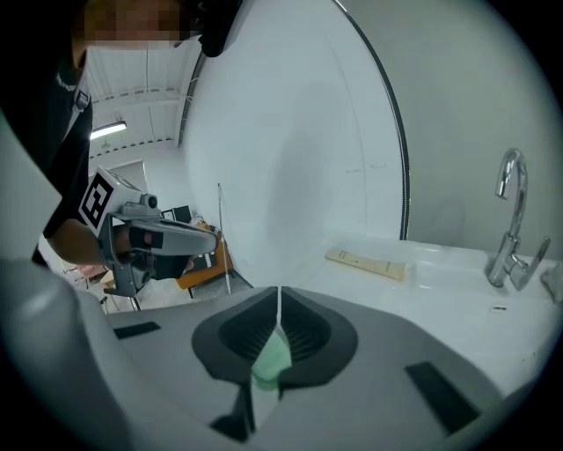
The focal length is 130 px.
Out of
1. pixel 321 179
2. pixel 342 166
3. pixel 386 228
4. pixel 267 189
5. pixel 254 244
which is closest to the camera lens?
pixel 386 228

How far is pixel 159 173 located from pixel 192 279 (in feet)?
10.030

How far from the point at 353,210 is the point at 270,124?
47.8 centimetres

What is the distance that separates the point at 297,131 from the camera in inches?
16.25

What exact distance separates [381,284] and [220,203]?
129.9cm

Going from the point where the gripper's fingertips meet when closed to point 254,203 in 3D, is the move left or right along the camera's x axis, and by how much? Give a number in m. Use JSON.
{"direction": "left", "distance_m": 0.139}

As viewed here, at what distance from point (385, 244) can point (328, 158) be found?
0.296 meters

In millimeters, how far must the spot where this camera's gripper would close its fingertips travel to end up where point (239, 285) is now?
1466

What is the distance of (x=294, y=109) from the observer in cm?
38.8

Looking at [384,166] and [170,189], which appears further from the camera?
[170,189]

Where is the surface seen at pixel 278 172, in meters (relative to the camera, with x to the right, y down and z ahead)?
(-0.005, -0.220, 0.546)

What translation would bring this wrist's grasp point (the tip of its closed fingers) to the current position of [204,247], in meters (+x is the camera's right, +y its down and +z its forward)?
(-0.082, -0.025, 0.038)

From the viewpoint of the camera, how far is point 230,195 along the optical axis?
997 mm

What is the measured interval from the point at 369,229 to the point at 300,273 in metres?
0.232

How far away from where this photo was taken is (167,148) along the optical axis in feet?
8.358

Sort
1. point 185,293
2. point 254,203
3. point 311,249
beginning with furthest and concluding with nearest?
1. point 185,293
2. point 254,203
3. point 311,249

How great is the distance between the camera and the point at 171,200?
2.699 meters

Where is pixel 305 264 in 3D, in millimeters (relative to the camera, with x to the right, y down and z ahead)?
(69, 110, 343)

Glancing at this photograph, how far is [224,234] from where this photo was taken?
1397 millimetres

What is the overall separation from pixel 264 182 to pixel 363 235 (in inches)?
19.34

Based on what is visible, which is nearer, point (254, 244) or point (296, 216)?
point (296, 216)

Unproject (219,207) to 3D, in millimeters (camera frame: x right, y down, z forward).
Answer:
(-590, -160, 1231)

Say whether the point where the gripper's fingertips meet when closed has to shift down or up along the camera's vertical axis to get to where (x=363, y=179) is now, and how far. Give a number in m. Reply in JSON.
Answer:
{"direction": "up", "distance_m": 0.173}

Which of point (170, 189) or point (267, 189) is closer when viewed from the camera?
point (267, 189)

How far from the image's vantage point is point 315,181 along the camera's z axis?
0.431m

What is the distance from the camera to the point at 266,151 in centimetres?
56.0

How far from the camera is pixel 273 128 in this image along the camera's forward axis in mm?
488
